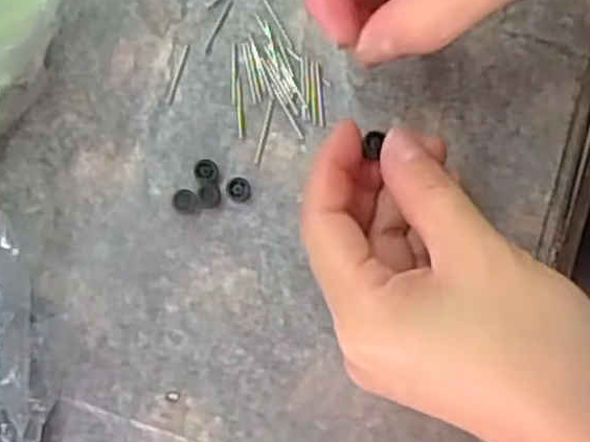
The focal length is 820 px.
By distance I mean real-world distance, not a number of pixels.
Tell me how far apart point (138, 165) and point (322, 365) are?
0.102 metres

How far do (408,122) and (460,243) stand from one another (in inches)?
3.55

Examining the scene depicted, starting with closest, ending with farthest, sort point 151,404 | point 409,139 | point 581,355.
point 581,355, point 409,139, point 151,404

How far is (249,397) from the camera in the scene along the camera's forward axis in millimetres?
291

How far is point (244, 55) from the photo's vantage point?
31.8cm

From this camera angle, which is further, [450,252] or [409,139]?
[409,139]

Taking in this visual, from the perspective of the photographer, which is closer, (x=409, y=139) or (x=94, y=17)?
(x=409, y=139)

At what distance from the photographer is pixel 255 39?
31.8 cm

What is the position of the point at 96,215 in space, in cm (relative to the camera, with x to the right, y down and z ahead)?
(-7.4, -0.2, 30.3)

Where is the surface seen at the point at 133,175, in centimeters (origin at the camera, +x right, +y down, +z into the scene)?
(-6.1, -1.7, 30.7)

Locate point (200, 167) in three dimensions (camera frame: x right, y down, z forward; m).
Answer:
(-0.035, -0.020, 0.303)

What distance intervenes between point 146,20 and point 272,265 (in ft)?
0.357

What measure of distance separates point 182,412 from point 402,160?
4.69 inches

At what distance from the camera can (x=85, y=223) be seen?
11.89 inches

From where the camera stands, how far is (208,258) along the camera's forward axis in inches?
11.92

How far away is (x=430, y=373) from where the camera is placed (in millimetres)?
226

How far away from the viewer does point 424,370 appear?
226mm

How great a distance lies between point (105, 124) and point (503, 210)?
15.4cm

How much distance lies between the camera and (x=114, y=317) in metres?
0.295

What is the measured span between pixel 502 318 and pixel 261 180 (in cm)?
11.7

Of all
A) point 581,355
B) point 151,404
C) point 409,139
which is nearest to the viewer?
point 581,355

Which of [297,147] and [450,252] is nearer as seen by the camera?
[450,252]

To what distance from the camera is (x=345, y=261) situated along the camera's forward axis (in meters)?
0.240
